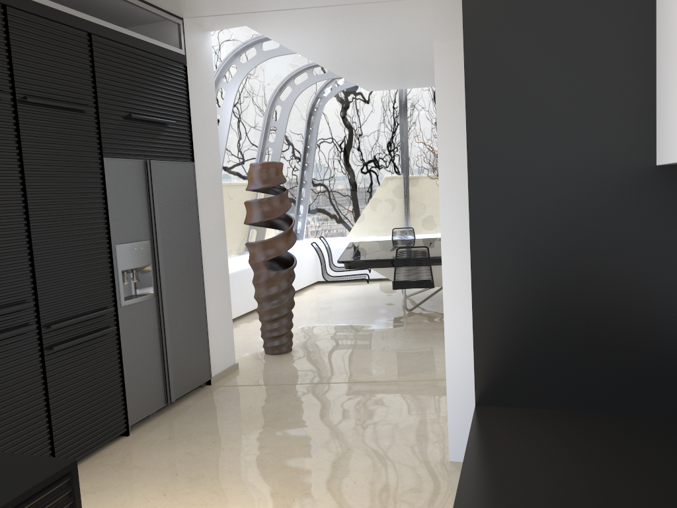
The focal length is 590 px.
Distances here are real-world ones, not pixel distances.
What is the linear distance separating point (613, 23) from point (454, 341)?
1.96m

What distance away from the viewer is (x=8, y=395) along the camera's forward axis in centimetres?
298

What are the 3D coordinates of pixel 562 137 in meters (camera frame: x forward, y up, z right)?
(1.56, 0.31, 0.60)

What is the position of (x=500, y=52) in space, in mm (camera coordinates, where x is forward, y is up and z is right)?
(1585, 544, 439)

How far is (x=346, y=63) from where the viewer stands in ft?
21.0

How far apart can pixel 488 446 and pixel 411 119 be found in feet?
28.0

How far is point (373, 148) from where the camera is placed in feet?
31.9

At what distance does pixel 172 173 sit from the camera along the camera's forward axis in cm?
433

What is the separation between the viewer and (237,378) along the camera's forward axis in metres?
4.92

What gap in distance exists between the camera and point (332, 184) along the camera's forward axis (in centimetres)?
1000

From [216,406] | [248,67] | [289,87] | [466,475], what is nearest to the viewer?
[466,475]

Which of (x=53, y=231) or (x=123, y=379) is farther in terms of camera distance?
(x=123, y=379)

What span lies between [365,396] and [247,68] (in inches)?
158

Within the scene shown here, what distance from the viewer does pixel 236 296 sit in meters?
7.22

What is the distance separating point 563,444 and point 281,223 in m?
4.56

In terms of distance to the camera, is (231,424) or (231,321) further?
(231,321)

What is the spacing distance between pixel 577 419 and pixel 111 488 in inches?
100

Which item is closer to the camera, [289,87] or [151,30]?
[151,30]

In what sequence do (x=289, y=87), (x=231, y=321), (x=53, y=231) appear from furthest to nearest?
(x=289, y=87)
(x=231, y=321)
(x=53, y=231)

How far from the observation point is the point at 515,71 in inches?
62.2

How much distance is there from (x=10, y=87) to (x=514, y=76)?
264cm

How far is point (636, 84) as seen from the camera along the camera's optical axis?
1.50 metres

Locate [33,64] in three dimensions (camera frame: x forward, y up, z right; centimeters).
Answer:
(317, 103, -165)
